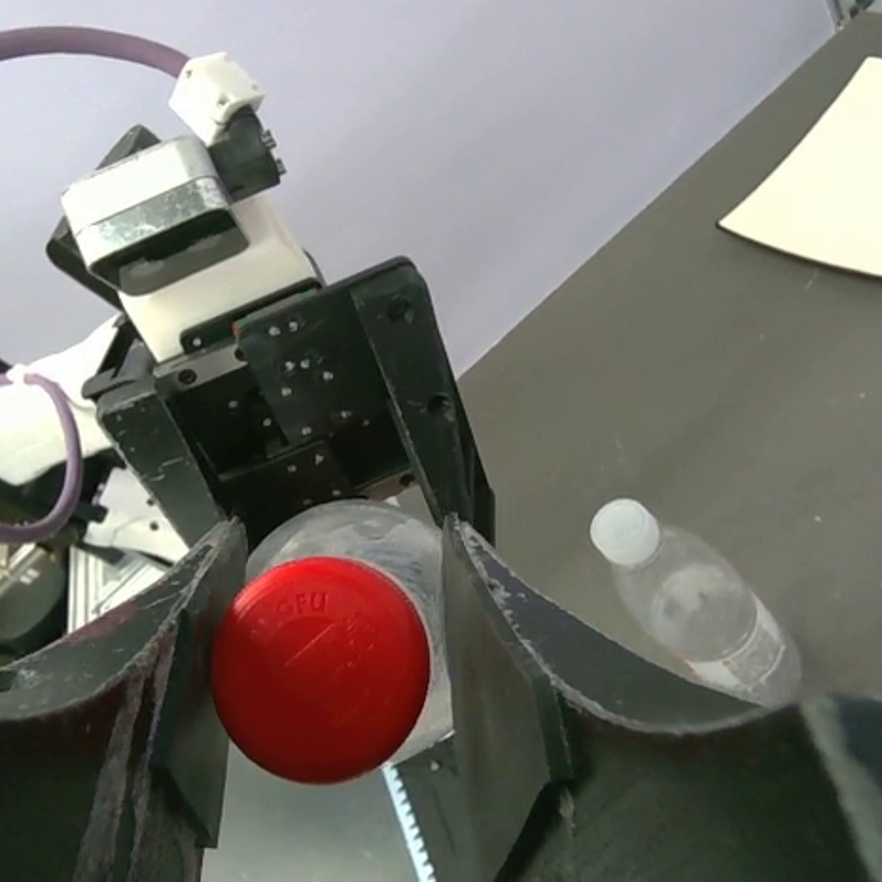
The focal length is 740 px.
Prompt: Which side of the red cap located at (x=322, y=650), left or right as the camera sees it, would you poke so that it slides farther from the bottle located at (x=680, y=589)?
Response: right

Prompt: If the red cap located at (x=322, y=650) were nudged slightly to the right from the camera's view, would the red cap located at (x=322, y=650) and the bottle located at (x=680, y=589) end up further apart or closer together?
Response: closer together

